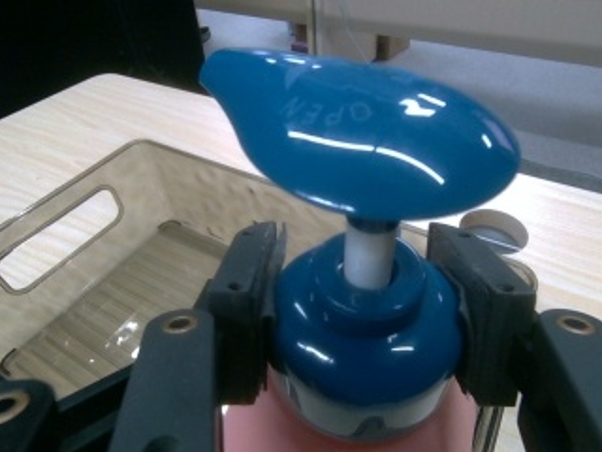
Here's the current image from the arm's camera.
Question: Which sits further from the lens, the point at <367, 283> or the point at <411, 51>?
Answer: point at <411, 51>

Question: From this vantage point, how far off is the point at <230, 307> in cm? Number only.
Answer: 7.2

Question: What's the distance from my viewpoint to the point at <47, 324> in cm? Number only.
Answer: 27.0

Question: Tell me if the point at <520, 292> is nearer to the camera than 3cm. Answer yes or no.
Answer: no

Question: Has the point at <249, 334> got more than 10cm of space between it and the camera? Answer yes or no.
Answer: no

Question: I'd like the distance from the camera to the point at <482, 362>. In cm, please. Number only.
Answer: 7.3

